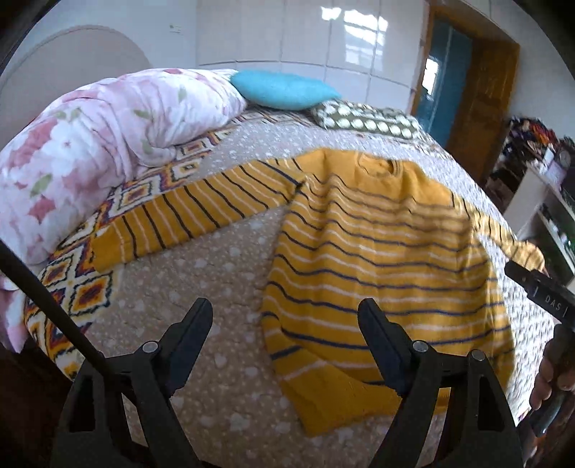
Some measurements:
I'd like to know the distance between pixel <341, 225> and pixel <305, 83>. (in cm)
64.0cm
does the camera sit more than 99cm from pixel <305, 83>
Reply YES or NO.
NO
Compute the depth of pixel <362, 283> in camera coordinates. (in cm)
24.9cm
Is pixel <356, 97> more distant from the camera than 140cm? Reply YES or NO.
YES
